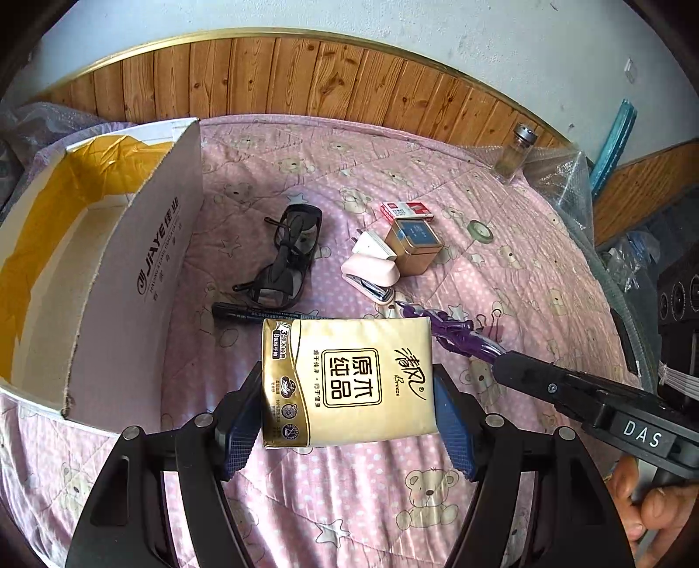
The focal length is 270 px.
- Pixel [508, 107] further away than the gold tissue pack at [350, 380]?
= yes
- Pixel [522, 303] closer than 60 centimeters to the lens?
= yes
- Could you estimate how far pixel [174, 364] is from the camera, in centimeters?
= 19.3
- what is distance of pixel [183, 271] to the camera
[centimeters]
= 24.4
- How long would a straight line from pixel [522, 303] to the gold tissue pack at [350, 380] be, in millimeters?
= 350
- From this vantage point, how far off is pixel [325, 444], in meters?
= 0.090
